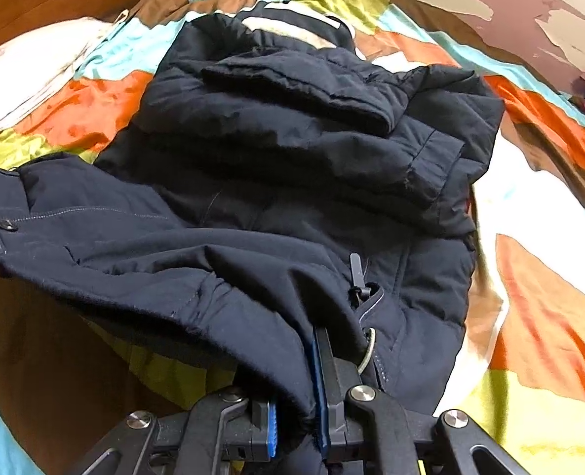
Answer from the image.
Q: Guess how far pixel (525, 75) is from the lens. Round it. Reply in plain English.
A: The z-distance from the camera to pixel (525, 75) is 52 cm.
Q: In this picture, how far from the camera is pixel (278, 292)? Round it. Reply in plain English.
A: From the lens, pixel (278, 292) is about 11 cm away.
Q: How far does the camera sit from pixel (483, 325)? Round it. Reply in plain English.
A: From the viewpoint of this photo, pixel (483, 325) is 26 cm away.
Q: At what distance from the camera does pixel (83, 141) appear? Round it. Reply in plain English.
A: Pixel (83, 141) is at a depth of 41 cm.
